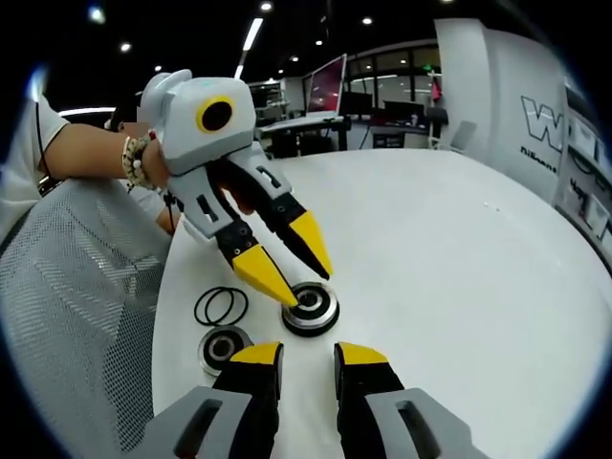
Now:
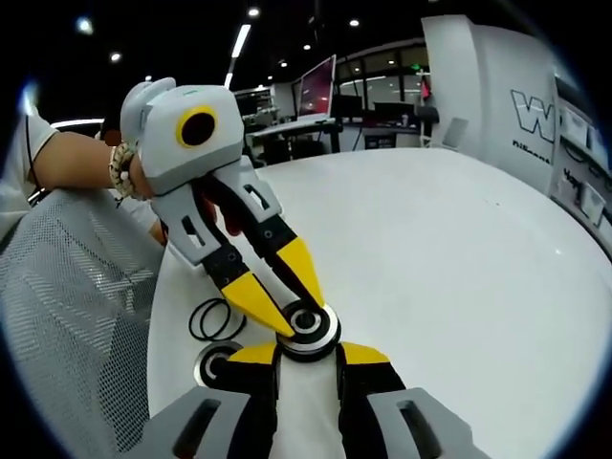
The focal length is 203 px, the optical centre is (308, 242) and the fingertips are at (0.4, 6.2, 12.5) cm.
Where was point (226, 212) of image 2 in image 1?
[237, 194]
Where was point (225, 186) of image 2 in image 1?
[239, 168]
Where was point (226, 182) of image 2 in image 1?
[239, 164]
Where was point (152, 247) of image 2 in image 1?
[158, 235]
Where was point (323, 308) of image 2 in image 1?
[326, 288]
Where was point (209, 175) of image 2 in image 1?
[224, 158]
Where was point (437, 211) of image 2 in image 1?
[438, 214]
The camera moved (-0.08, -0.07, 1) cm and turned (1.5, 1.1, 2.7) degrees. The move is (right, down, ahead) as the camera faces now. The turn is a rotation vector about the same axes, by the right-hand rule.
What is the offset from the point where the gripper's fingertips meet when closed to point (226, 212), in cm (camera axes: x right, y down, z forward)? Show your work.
In image 1: (237, 194)
Lens distortion: small
Without the rotation = (237, 194) rotated by (-1.5, -1.1, -2.7) degrees = (231, 203)
Shift in y = 203 − 212 = -9 px, too small to triangulate
Depth ≈ 15.5 cm
Right of the camera ≈ -6.7 cm
Down from the camera ≈ -2.5 cm
From the fingertips = (right, down, depth) − fingertips = (-6.7, -2.5, 15.5) − (0.4, 6.2, 12.5) = (-7.1, -8.7, 3.0) cm
Is that point where the fingertips would close? no
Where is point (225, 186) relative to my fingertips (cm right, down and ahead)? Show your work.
In image 1: (239, 168)
Lens distortion: small
Without the rotation = (239, 168) rotated by (-1.5, -1.1, -2.7) degrees = (232, 177)
Shift in y = 177 − 186 = -9 px, too small to triangulate
Depth ≈ 13.5 cm
Right of the camera ≈ -6.1 cm
Down from the camera ≈ -4.1 cm
From the fingertips = (right, down, depth) − fingertips = (-6.1, -4.1, 13.5) − (0.4, 6.2, 12.5) = (-6.5, -10.3, 1.0) cm
Is that point where the fingertips would close? no
